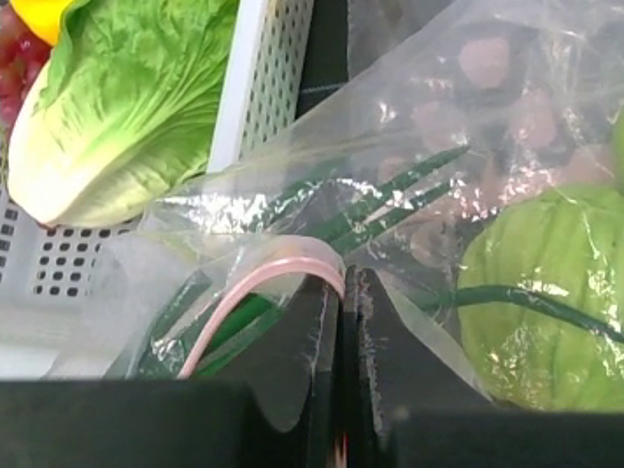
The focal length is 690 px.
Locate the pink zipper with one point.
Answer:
(249, 279)

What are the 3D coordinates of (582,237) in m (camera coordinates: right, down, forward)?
(0.098, 0.001, 0.243)

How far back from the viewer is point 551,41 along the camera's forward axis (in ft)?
1.048

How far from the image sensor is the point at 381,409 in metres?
0.072

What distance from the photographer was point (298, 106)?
39.3 centimetres

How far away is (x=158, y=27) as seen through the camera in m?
0.335

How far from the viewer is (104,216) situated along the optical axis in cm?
39.8

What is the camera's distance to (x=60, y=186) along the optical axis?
37.5 cm

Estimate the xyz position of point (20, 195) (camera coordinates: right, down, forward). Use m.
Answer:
(-0.163, -0.022, 0.393)

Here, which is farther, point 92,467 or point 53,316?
point 53,316

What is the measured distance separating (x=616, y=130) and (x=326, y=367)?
0.759 ft

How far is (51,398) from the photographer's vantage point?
0.116 ft

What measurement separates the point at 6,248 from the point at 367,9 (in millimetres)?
281

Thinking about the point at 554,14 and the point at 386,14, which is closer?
the point at 554,14

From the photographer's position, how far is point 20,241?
46.3 centimetres

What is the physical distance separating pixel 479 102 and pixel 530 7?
0.203 feet

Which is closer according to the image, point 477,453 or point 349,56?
point 477,453

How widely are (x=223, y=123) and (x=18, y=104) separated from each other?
21.4 centimetres
